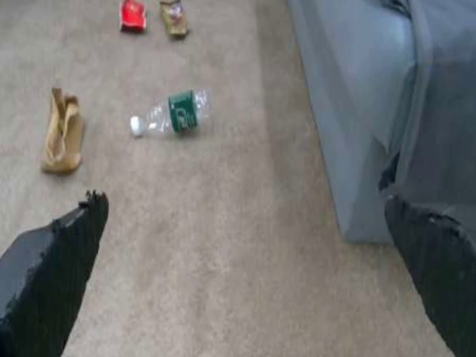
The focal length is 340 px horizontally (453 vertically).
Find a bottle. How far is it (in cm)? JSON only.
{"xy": [184, 110], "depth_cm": 73.3}
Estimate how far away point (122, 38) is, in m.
1.07
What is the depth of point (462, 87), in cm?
37.6
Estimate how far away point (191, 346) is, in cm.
49.3
